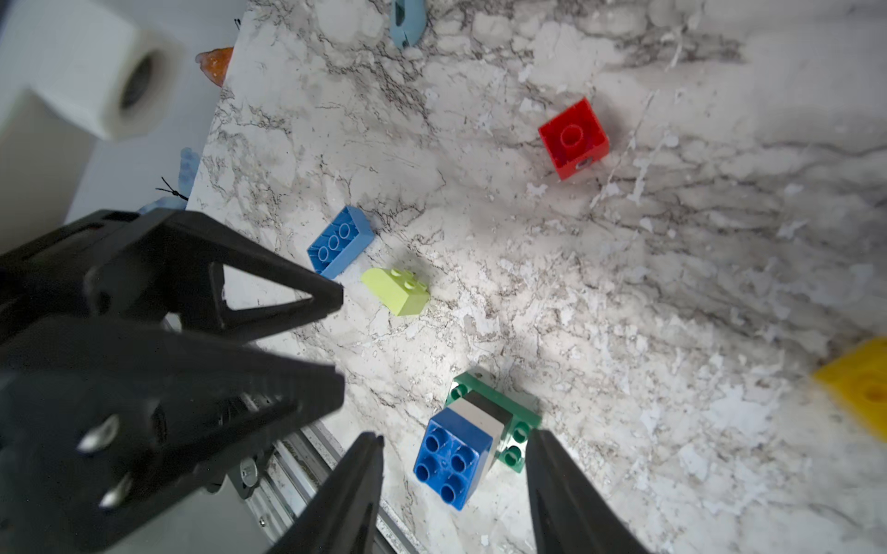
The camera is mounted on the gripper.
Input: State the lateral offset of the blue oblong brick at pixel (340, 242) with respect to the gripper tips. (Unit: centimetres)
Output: Around 9.8 centimetres to the left.
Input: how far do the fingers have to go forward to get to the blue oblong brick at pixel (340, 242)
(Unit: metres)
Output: The blue oblong brick at pixel (340, 242) is 0.202 metres ahead.
